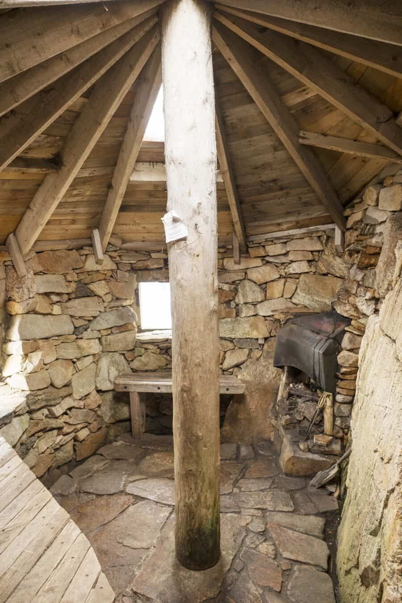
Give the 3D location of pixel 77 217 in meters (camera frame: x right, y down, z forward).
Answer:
(-1.22, -0.82, 3.62)

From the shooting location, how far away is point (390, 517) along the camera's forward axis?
1578 millimetres

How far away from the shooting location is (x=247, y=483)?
131 inches

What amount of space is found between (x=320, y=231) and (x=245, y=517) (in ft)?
8.99

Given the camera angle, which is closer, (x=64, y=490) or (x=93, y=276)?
(x=64, y=490)

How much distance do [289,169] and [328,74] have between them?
1.06 meters

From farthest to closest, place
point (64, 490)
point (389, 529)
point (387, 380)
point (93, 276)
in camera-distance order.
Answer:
point (93, 276)
point (64, 490)
point (387, 380)
point (389, 529)

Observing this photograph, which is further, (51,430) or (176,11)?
(51,430)

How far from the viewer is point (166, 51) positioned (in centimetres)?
182

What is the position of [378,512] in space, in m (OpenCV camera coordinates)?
(0.86, 1.02, 1.77)

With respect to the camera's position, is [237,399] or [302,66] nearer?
[302,66]

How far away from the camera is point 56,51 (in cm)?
161

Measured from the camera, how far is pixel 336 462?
3225mm

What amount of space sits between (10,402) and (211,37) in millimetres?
3121

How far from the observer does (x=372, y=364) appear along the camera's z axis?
7.77 ft

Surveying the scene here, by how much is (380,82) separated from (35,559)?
3.15m

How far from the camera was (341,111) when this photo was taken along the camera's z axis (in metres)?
2.62

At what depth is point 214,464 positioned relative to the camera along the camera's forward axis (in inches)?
81.6

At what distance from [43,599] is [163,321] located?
3.68 m

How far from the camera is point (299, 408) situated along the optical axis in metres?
3.68

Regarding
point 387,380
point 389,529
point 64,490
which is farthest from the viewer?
point 64,490

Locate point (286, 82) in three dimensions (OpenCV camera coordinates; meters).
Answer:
(0.58, -1.50, 2.52)

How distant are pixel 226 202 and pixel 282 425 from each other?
233 centimetres
